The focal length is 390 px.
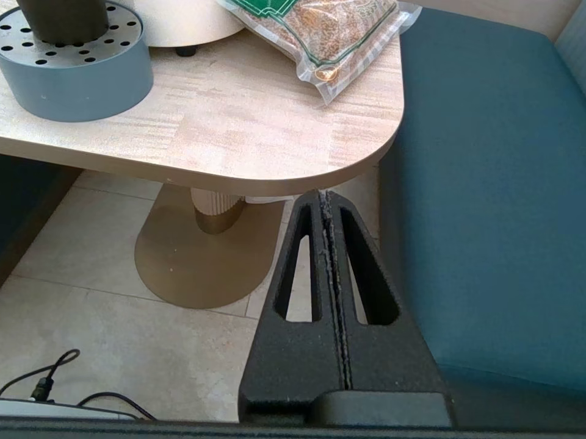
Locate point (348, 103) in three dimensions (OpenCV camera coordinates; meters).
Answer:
(0.052, -0.109, 0.369)

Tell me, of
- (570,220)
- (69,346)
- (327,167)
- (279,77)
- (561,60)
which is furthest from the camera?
(561,60)

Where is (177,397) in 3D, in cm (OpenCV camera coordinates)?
(-24.8, 38.4, 83.7)

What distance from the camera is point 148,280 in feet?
3.418

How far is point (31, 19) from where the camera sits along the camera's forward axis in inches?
11.70

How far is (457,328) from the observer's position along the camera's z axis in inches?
21.82

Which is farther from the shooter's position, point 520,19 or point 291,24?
point 520,19

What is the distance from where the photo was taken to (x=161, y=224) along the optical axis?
1.158 m

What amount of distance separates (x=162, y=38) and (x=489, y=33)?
3.533ft

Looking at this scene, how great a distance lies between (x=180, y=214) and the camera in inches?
46.88

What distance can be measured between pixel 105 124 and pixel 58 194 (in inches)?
35.83

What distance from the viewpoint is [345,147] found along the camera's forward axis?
13.05 inches

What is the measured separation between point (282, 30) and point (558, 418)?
0.669 meters

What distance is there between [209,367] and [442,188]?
62.5 cm

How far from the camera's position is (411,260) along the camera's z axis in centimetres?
64.2

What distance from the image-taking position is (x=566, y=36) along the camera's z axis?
1212 millimetres

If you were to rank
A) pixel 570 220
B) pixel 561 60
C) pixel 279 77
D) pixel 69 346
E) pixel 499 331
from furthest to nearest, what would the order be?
1. pixel 561 60
2. pixel 69 346
3. pixel 570 220
4. pixel 499 331
5. pixel 279 77

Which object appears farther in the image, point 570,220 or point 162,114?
point 570,220

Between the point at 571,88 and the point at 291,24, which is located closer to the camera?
the point at 291,24

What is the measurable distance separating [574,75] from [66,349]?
152.2cm

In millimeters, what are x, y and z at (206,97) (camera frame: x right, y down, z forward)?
(-80, -113, 361)

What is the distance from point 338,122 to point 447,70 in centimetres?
77.6

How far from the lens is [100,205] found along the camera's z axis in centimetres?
112.1
